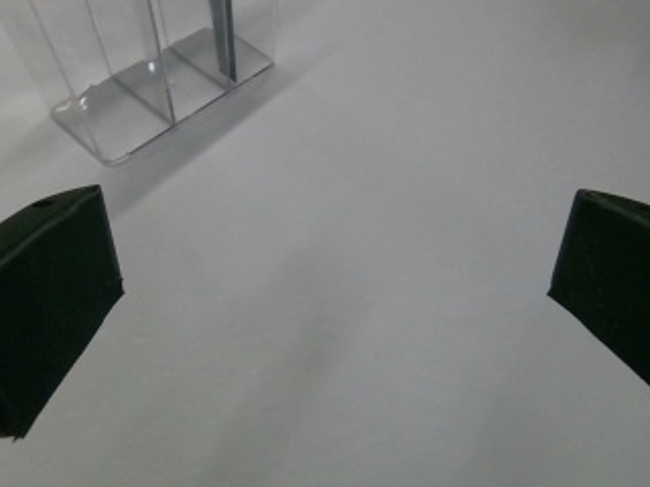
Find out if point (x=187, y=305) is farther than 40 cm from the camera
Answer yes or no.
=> no
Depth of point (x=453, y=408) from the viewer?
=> 18.3 cm
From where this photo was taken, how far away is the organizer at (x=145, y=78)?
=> 21.1 cm
